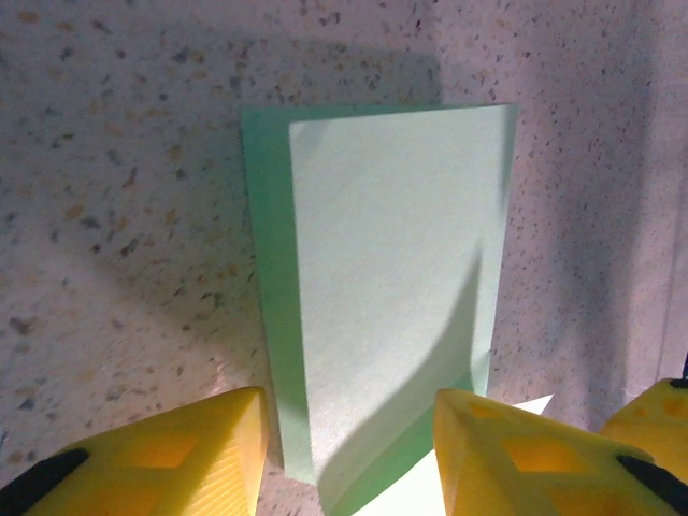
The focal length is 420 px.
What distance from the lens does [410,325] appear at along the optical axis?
0.115 meters

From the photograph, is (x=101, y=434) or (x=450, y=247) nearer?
(x=101, y=434)

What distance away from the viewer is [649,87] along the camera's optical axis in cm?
25.8

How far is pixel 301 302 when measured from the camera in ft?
0.284

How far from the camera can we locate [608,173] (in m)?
0.240

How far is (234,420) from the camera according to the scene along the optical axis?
0.074 metres

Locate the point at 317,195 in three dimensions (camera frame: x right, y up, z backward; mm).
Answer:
(-5, 12, -82)

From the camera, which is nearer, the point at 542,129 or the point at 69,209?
the point at 69,209

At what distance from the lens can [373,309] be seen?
10.2cm

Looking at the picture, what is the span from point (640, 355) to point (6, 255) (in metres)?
0.452

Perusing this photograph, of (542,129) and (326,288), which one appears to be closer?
(326,288)

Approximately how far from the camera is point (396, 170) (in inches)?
3.78

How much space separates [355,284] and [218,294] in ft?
0.103

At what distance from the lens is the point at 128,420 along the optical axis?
8.8 cm

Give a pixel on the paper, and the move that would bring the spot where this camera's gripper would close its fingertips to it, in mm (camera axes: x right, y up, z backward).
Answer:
(398, 269), offset (12, 31, -12)

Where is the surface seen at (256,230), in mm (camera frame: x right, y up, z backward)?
(-20, 6, -96)

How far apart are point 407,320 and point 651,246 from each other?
1.032ft

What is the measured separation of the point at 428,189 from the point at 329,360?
4.9 centimetres
